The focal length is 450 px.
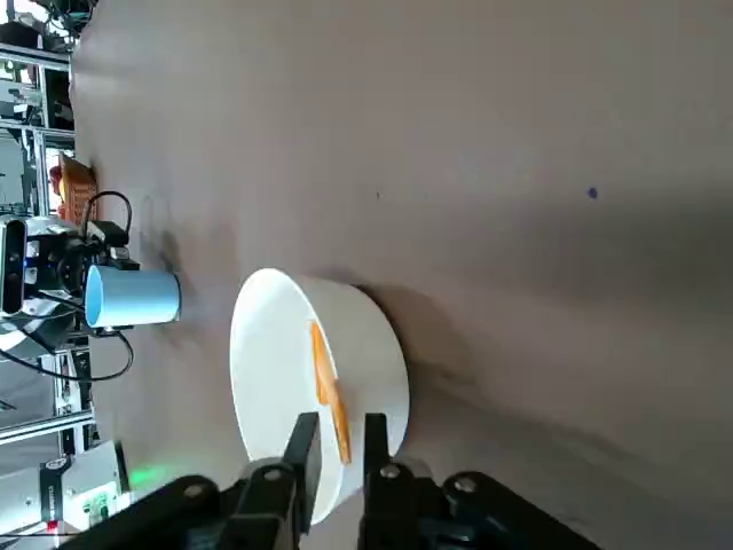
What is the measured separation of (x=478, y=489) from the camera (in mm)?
99

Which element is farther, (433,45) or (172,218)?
(172,218)

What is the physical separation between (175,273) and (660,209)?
50.2cm

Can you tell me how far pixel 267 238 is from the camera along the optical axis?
315 millimetres

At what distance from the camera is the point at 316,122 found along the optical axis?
9.98 inches

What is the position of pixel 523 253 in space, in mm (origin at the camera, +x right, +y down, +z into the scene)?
(54, -8, 153)

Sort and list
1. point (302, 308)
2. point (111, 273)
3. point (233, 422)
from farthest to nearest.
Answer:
1. point (111, 273)
2. point (233, 422)
3. point (302, 308)

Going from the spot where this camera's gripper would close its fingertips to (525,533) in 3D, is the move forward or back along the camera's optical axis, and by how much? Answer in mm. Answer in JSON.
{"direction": "back", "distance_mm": 71}

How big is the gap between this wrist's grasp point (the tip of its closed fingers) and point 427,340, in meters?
0.058

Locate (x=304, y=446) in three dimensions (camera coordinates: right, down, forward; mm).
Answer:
(-19, 49, 128)

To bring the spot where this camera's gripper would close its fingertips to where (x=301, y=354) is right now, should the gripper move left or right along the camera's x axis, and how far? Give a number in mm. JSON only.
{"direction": "left", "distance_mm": 30}

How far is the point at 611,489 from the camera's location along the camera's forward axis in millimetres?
135

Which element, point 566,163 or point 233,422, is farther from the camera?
point 233,422

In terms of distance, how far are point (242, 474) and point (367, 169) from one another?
6.01 inches

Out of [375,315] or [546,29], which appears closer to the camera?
[546,29]

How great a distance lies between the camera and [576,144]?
0.136 meters

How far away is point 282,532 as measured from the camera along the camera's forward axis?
96 millimetres

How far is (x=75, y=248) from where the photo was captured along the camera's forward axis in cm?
55.2

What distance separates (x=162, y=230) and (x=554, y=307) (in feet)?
1.740

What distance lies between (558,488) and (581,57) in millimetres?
139

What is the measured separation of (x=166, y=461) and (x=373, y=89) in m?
0.623

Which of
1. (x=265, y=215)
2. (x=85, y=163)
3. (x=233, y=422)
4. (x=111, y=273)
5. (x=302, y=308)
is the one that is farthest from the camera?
(x=85, y=163)

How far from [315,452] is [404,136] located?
0.442ft

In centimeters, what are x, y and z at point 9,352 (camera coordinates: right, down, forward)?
(-46.7, 9.8, 57.3)

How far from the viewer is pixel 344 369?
16.9 centimetres

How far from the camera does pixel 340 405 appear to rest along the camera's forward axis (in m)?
0.162

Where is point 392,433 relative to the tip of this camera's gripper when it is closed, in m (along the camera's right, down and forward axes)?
(0.019, 0.014, 0.037)
